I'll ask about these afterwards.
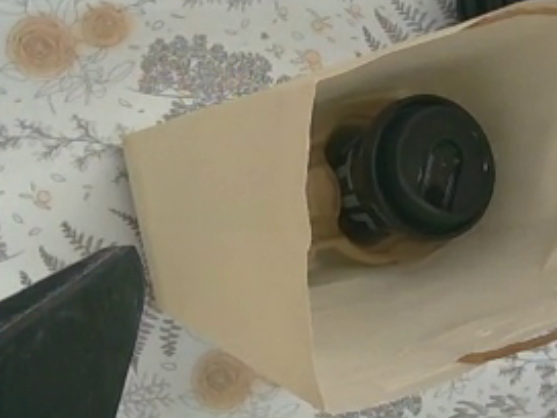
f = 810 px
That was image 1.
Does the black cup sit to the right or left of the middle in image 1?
right

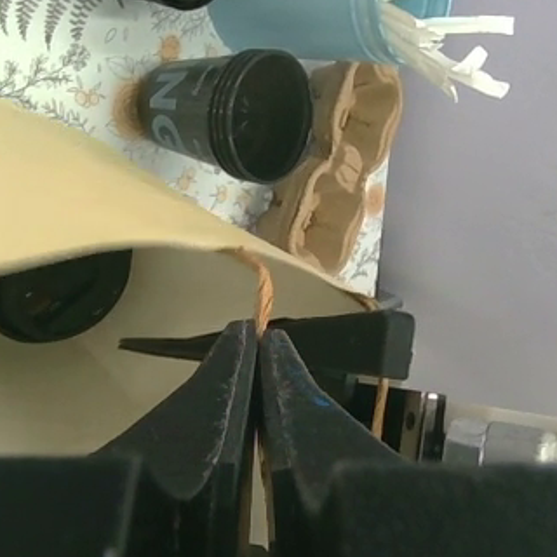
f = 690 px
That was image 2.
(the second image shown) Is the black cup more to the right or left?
left

